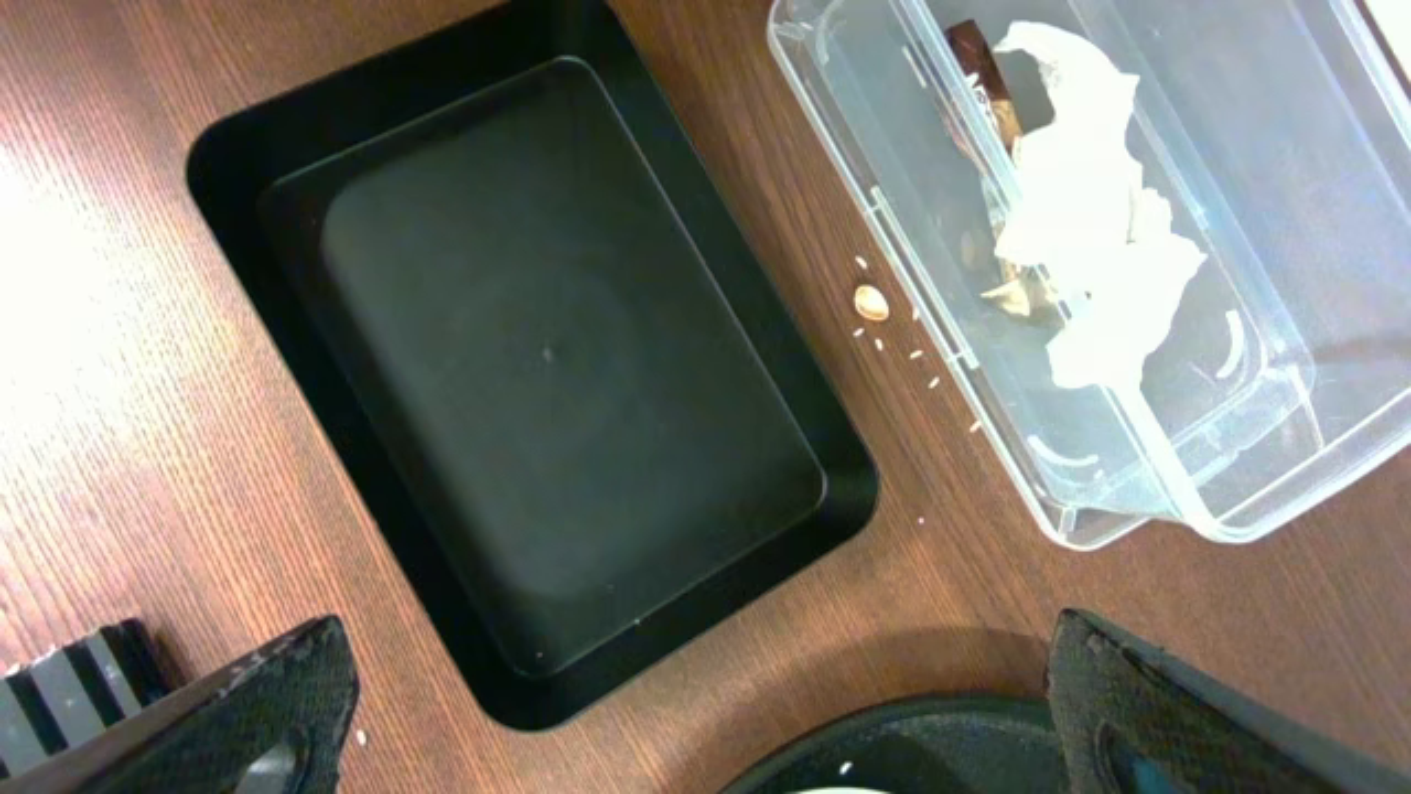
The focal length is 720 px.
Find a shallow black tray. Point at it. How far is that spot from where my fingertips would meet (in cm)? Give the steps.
Where the fingertips would meet: pixel (700, 651), depth ≈ 9.5 cm
Shallow black tray: pixel (556, 371), depth ≈ 32.9 cm
Forward = object depth - fingertip depth = 32.9 - 9.5 = 23.4 cm
Right of the fingertips ≈ -6.8 cm
Down from the fingertips ≈ -4.6 cm
Straight-line distance = √(forward² + right² + down²) = √(23.4² + (-6.8)² + (-4.6)²) = 24.8 cm
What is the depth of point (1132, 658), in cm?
7.8
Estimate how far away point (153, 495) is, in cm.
29.4
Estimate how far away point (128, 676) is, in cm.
27.2
